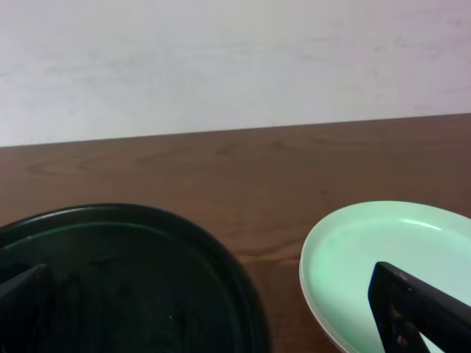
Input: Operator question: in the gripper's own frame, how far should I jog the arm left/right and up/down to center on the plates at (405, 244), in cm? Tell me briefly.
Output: Move 19.3 cm right and 11.8 cm down.
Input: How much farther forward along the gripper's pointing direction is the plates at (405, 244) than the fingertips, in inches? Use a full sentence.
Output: The remaining forward travel before the fingers are even with the plates at (405, 244) is 7.2 in.
